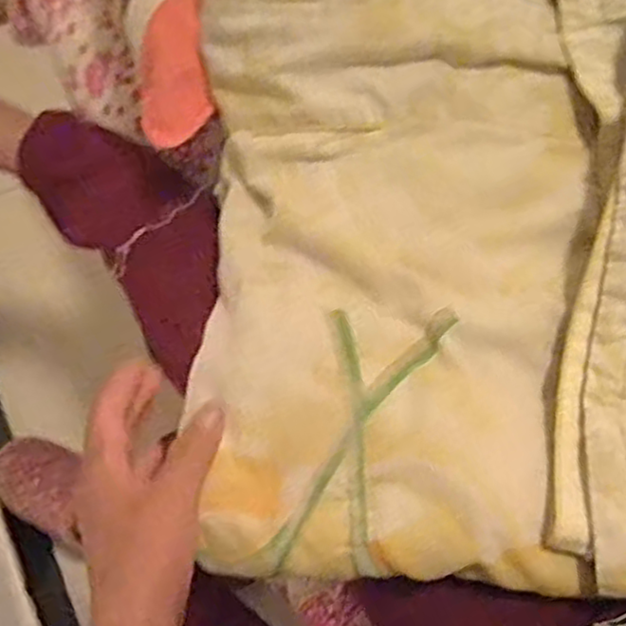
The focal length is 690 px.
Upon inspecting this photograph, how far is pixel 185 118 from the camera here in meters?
0.561

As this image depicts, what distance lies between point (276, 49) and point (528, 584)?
0.399 metres

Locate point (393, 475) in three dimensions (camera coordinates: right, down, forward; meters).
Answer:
(0.048, 0.097, 0.399)

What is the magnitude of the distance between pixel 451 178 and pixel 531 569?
276 mm

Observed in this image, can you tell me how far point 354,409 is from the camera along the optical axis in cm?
41.9

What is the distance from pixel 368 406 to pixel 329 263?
0.117 m

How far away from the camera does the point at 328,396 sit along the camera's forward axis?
42.5 cm

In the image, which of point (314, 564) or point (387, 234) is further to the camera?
point (387, 234)

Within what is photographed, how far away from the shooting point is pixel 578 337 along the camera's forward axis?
0.436 meters

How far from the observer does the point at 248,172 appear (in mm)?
529

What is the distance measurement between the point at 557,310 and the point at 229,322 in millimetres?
221

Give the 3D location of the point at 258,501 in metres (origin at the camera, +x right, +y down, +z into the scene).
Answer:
(-0.030, 0.112, 0.410)

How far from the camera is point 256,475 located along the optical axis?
41.8 cm

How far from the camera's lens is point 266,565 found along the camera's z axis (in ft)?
1.334

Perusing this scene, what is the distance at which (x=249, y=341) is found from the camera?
0.453 m

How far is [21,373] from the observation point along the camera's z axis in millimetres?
1260

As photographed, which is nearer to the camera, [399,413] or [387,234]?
[399,413]

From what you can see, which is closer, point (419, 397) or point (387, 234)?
point (419, 397)

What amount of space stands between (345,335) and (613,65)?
284mm

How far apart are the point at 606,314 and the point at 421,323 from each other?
12.3 cm

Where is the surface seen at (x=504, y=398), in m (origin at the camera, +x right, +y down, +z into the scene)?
(0.124, 0.057, 0.432)
